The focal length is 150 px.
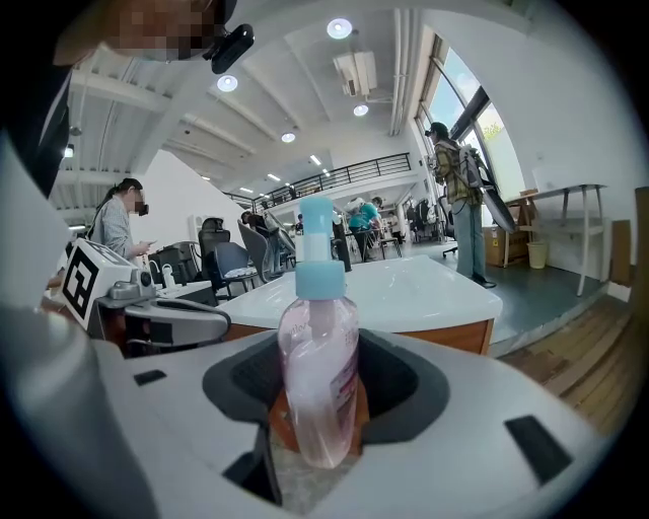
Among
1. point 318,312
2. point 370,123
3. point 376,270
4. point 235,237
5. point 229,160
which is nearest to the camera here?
point 318,312

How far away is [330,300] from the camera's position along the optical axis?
0.07 m

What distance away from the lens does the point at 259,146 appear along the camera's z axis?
579.6 cm

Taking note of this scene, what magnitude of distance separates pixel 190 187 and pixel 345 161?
540.4cm

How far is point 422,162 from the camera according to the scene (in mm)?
3916

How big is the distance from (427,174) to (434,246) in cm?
234.7

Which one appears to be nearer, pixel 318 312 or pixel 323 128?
pixel 318 312

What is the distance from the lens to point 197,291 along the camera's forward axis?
2.556 feet

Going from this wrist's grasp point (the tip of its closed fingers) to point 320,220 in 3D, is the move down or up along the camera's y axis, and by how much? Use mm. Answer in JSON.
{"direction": "up", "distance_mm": 71}

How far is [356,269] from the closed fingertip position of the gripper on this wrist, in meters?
0.45

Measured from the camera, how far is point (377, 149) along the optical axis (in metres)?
5.14

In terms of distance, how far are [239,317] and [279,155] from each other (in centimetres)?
761.4

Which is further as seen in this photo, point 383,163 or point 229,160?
point 229,160

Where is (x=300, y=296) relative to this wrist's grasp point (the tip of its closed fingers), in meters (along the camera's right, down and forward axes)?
(-0.005, -0.034, -0.033)

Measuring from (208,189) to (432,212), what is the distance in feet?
20.66

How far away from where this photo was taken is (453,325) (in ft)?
0.55

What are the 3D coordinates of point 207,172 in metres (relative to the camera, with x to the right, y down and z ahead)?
(-5.880, -4.230, 6.006)

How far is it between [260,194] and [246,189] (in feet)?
2.69

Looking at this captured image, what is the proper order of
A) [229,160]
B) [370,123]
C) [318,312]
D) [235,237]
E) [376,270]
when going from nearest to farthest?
[318,312]
[376,270]
[235,237]
[370,123]
[229,160]

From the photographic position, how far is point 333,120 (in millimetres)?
4961

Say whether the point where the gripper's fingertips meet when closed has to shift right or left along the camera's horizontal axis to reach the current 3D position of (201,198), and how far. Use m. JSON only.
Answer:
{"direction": "left", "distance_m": 3.105}

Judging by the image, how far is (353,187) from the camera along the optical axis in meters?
5.55

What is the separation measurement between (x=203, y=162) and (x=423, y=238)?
9712 millimetres

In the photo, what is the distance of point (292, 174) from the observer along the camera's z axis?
20.610 ft

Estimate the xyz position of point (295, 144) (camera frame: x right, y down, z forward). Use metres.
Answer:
(-1.255, -4.890, 5.720)

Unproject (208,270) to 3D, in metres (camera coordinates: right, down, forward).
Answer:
(-1.290, 0.147, 1.463)

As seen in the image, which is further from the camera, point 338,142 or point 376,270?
point 338,142
